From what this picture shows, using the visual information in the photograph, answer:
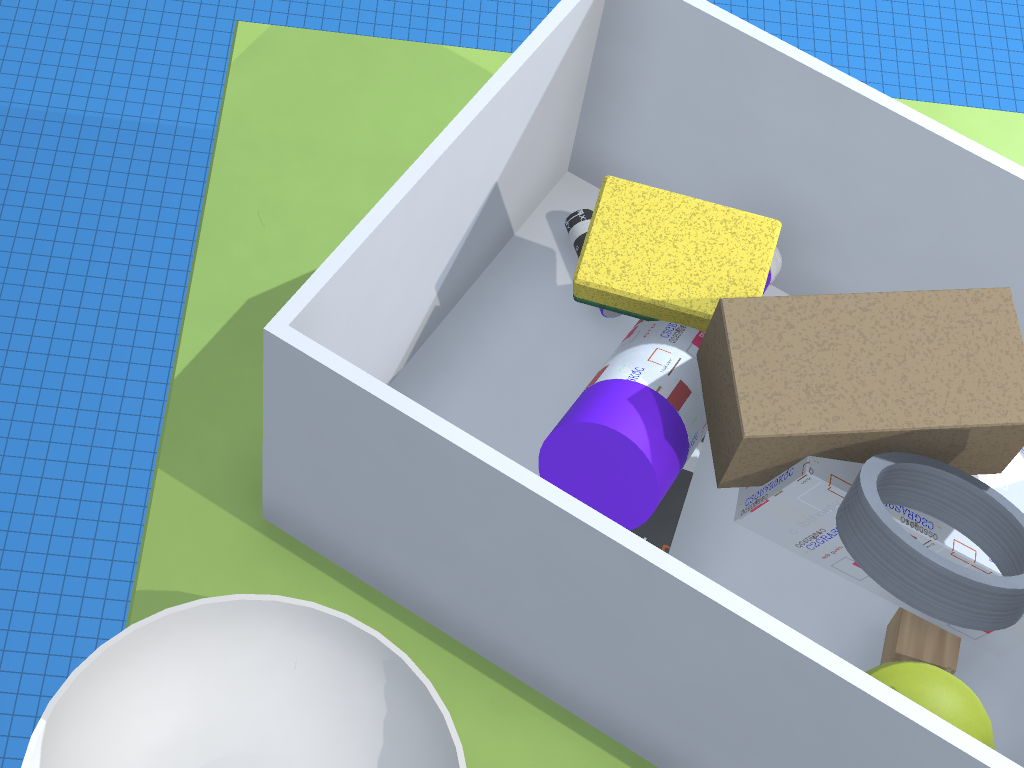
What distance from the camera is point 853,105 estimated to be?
92.4cm

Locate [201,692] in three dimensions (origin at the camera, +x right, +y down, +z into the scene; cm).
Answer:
(-14.7, 14.6, 86.6)

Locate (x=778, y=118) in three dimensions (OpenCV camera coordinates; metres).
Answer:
(0.140, -0.139, 0.959)

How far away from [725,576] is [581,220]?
0.743 ft

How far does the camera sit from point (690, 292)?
882 millimetres

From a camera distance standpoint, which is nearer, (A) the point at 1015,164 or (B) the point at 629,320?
(A) the point at 1015,164

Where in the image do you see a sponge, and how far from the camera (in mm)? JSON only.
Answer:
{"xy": [670, 254], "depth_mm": 888}

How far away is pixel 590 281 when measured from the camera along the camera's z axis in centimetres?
88.6

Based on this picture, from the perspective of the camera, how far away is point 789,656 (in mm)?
747

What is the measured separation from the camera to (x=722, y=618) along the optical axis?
755 millimetres

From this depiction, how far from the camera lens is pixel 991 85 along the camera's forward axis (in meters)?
2.070

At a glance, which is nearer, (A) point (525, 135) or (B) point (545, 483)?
(B) point (545, 483)

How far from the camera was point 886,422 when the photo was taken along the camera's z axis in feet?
2.669

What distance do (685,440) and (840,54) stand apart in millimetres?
1310

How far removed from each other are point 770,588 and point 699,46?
0.284 m

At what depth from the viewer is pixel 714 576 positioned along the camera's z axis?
94.6 cm

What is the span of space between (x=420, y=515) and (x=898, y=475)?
21.8 cm
